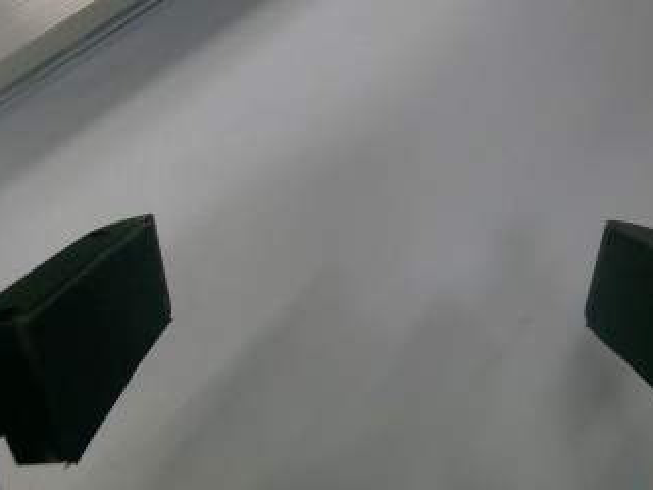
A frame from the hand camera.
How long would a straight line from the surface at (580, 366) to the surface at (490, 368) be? 0.9 inches.
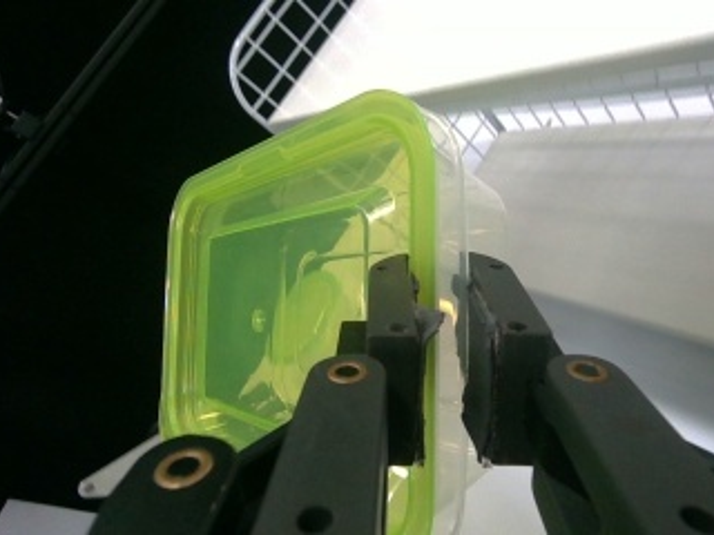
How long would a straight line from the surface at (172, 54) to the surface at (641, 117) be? 40.2 inches.
